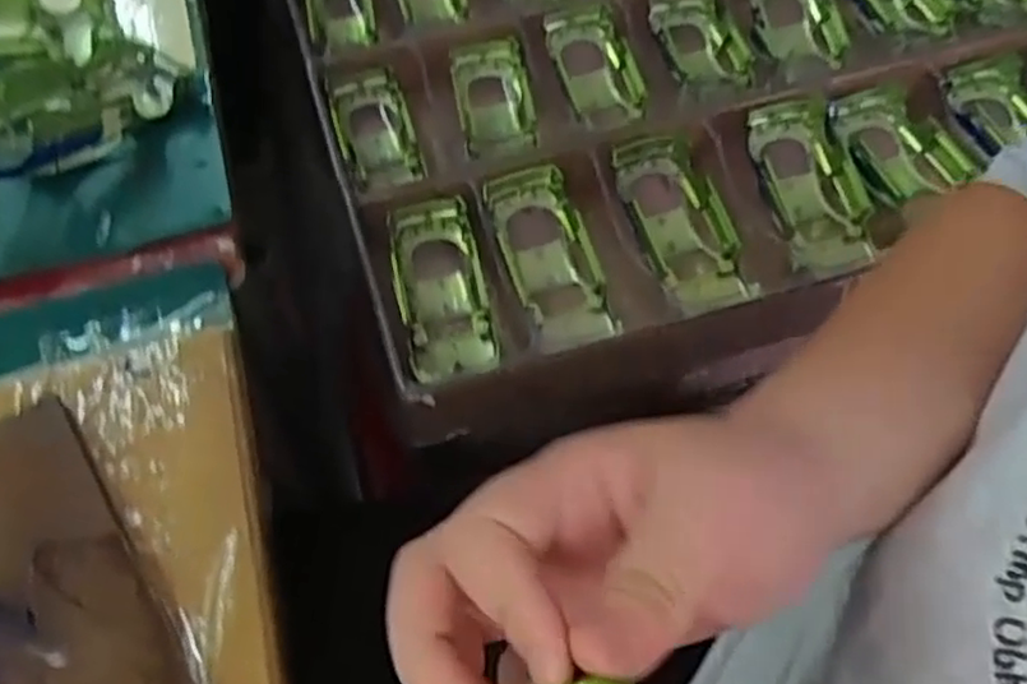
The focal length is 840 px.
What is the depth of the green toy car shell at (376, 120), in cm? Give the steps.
Edges: (359, 71), (393, 184)
Real span ≈ 8.7 cm
Span in pixels = √((393 − 359)² + (184 − 71)²) = 118 px
Depth = focal length × real span ÷ span in pixels = 840 × 8.7 ÷ 118 = 61.9 cm
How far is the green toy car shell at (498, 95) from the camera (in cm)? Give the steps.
Edges: (481, 41), (505, 153)
Real span ≈ 8.4 cm
Span in pixels = √((505 − 481)² + (153 − 41)²) = 115 px
Depth = focal length × real span ÷ span in pixels = 840 × 8.4 ÷ 115 = 61.4 cm
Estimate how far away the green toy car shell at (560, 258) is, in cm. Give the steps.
Edges: (519, 171), (581, 344)
Real span ≈ 11.6 cm
Span in pixels = √((581 − 519)² + (344 − 171)²) = 184 px
Depth = focal length × real span ÷ span in pixels = 840 × 11.6 ÷ 184 = 53.0 cm
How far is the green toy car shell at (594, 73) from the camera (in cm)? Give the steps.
Edges: (570, 9), (623, 123)
Real span ≈ 9.5 cm
Span in pixels = √((623 − 570)² + (123 − 9)²) = 126 px
Depth = focal length × real span ÷ span in pixels = 840 × 9.5 ÷ 126 = 63.3 cm
